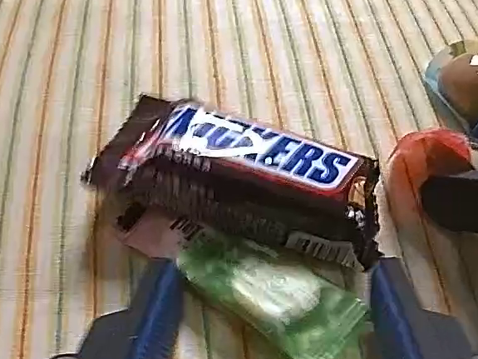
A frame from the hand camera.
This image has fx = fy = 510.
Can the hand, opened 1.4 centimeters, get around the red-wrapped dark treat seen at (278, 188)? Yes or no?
no
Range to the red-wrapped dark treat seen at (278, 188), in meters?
about 0.123 meters
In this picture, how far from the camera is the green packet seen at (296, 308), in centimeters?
about 11.6 centimeters
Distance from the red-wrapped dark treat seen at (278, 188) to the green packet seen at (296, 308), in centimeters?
about 2.9 centimeters
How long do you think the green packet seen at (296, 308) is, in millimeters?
about 47 millimeters
